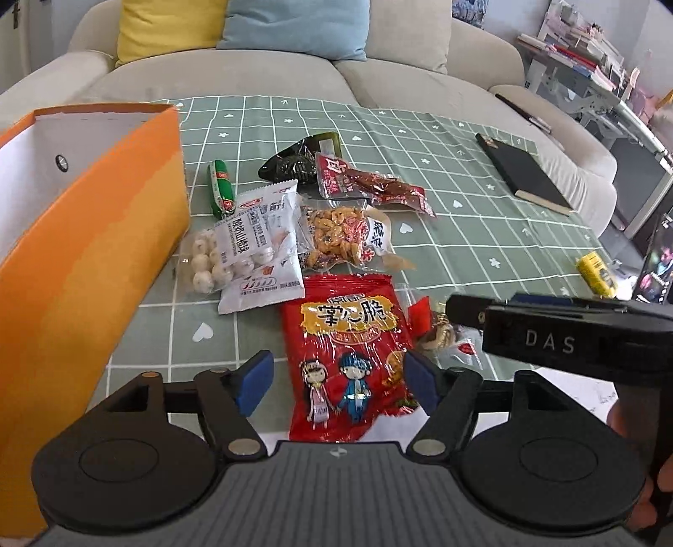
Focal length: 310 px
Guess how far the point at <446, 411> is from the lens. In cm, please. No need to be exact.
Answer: 7 centimetres
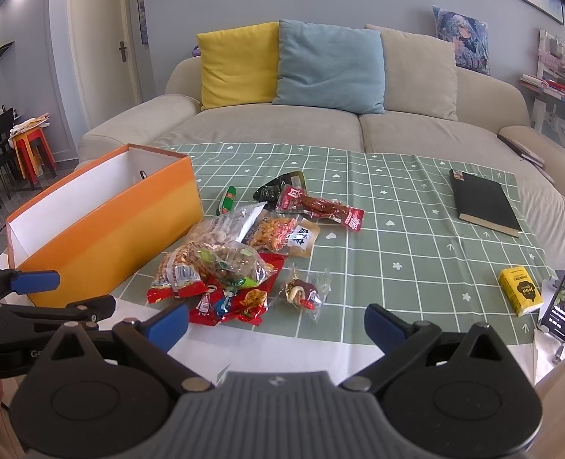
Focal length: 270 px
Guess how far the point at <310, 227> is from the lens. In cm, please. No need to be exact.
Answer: 40 centimetres
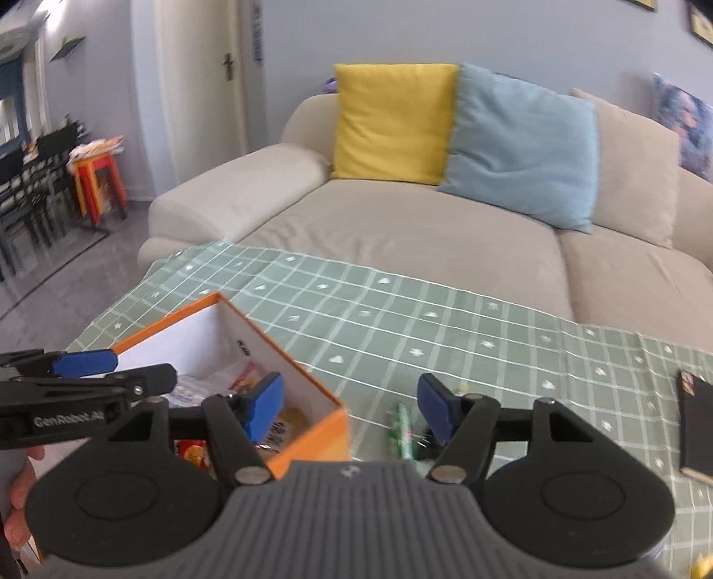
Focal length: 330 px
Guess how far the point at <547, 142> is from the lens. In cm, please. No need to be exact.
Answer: 70 centimetres
